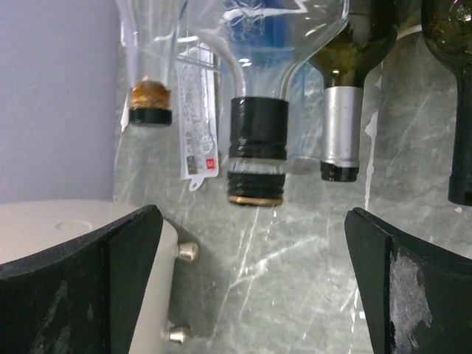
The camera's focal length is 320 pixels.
Question: Moving forward 5.4 centimetres, would the gripper's fingertips go farther than the silver capsule? Answer yes or no.
Answer: no

Question: Would moving right or moving left take the gripper away from the silver capsule?
Answer: left

